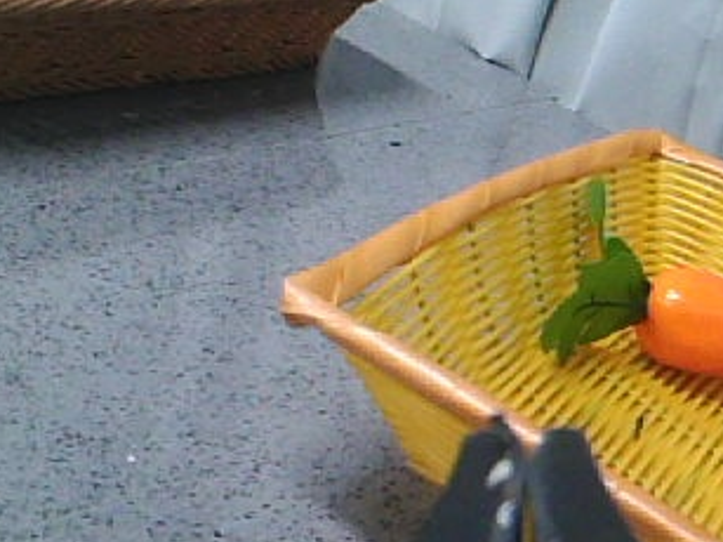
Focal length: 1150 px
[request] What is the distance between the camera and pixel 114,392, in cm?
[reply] 37.3 cm or so.
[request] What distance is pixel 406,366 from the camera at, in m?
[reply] I'd say 0.308 m.
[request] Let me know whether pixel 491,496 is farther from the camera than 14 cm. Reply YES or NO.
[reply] NO
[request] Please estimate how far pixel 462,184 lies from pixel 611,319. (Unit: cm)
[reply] Somewhere around 16.0 cm.
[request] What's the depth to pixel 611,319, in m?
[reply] Maybe 0.449 m.
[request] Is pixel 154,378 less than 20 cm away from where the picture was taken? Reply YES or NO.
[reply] NO
